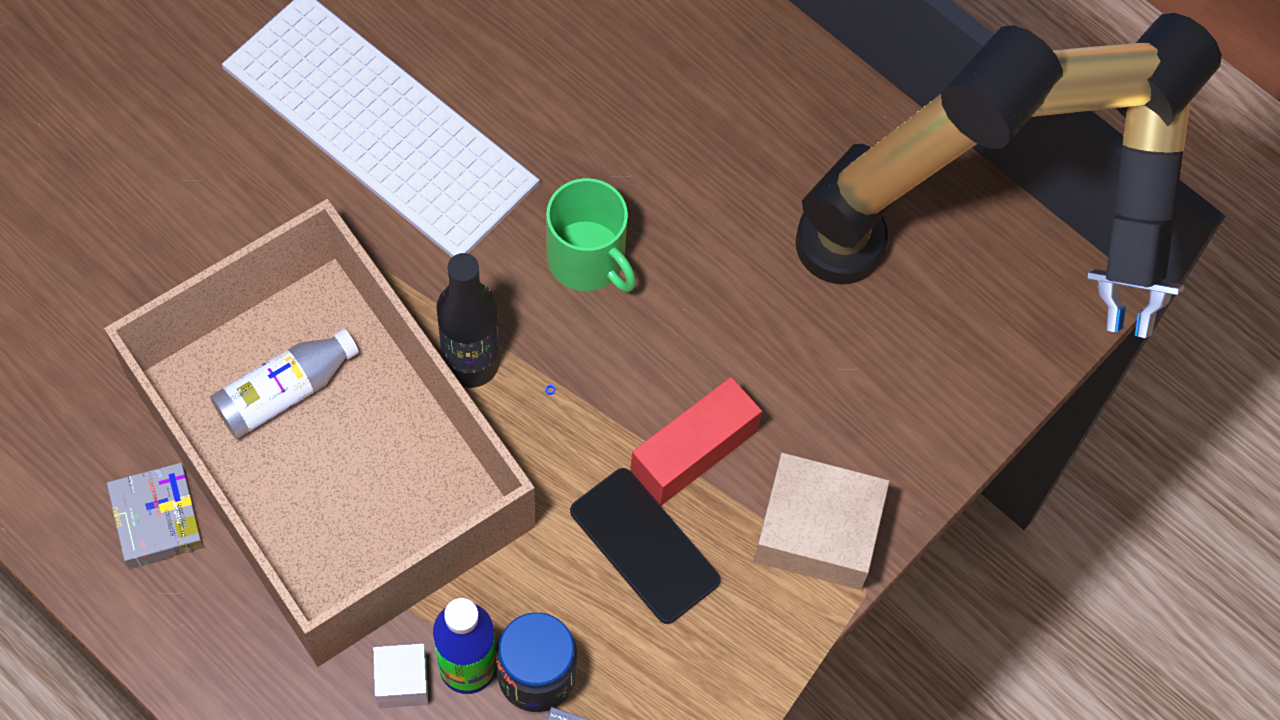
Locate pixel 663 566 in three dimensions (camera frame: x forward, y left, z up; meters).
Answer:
(2.193, -0.024, -0.209)

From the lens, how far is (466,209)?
233.4 cm

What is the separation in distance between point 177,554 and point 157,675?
12.4cm

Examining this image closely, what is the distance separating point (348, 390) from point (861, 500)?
546 millimetres

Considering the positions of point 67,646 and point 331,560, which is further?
point 67,646

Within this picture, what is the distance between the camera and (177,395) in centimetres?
225.1

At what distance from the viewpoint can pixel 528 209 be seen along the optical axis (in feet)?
7.731

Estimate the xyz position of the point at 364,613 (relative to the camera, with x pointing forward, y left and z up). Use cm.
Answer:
(209.7, 26.7, -24.6)

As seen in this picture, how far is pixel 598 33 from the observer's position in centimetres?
244.7

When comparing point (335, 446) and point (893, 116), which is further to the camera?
point (893, 116)

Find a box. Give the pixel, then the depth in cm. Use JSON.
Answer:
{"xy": [155, 516], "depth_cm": 217.1}

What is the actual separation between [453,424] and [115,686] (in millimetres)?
912

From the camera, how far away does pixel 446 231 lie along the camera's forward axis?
7.621 ft

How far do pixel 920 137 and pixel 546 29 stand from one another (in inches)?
23.36

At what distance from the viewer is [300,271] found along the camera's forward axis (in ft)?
7.527

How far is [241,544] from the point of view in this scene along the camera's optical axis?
2131 mm

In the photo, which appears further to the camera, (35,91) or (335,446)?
(35,91)

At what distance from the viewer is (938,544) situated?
9.940 feet
